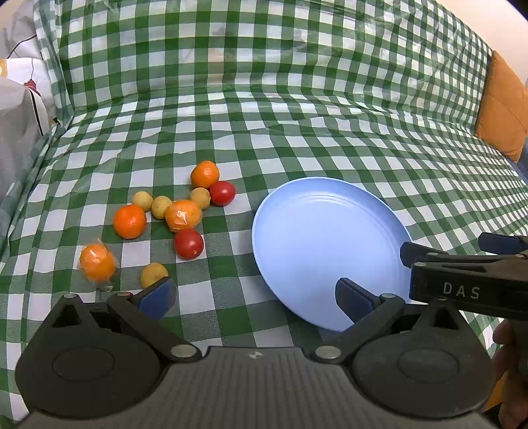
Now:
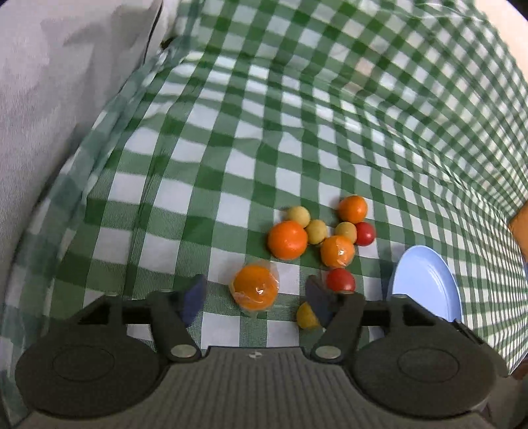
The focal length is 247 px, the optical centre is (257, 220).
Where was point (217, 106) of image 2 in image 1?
[86, 148]
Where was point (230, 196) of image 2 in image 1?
[91, 206]
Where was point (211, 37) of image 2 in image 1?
[86, 98]
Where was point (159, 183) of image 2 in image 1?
[46, 216]
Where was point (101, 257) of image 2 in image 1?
[16, 273]
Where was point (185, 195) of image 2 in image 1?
[62, 217]
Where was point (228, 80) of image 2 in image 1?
[102, 124]
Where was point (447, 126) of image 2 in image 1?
[335, 63]
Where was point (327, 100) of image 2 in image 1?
[193, 100]
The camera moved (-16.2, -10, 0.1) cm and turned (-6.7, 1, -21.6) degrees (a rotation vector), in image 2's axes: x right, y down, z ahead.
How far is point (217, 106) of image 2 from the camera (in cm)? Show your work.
In image 1: (86, 148)
Lens distortion: too large to triangulate
Estimated depth ≈ 29.7 cm
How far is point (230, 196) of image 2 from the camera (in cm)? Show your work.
In image 1: (91, 206)
Lens distortion: too large to triangulate
Estimated depth ≈ 25.0 cm
